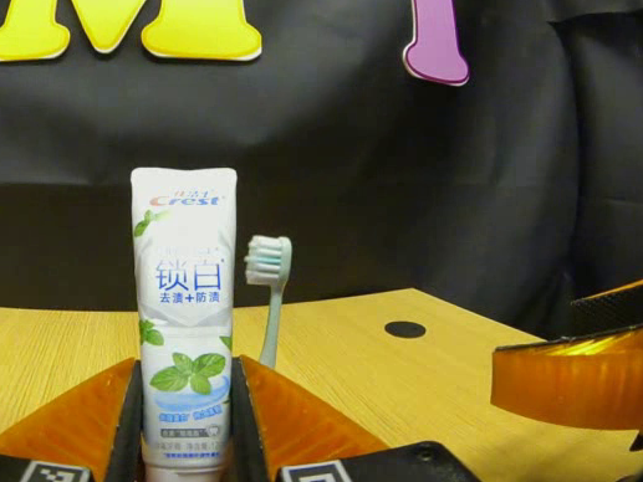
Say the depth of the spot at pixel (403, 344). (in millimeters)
About 429 millimeters from the camera.

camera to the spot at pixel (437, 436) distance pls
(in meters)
Close to 0.259 meters.

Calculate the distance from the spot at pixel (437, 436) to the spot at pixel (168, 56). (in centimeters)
Just about 48.2 centimeters.

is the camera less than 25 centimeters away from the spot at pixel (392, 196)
no

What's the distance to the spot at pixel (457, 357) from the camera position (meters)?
It's about 0.403 meters away.

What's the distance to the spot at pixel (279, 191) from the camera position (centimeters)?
Estimated at 45.7 centimeters.

